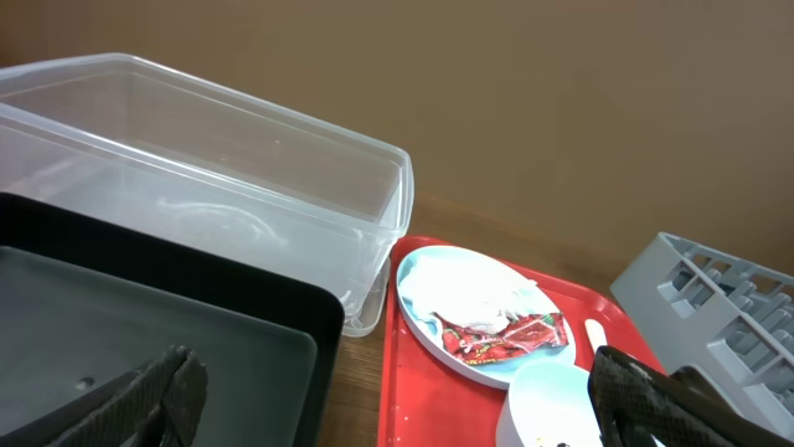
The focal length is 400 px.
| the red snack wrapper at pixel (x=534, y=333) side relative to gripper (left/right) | right |
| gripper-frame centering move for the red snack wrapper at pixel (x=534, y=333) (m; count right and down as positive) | [0.126, 0.181] |
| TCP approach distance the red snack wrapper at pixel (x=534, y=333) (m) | 0.219 |
